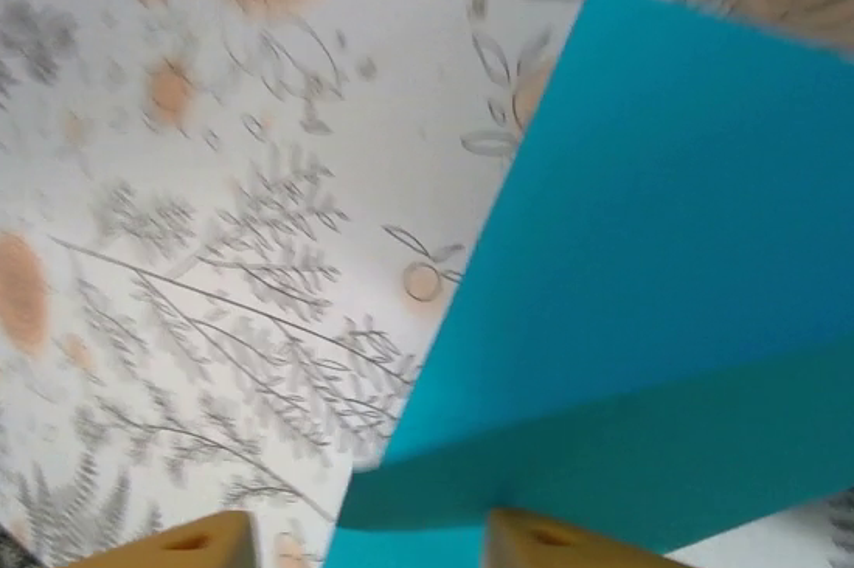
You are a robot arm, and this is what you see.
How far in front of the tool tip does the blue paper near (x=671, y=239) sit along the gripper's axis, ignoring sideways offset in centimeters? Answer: 1.4
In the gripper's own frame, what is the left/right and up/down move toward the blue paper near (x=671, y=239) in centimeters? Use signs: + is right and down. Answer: 4.3, -4.3
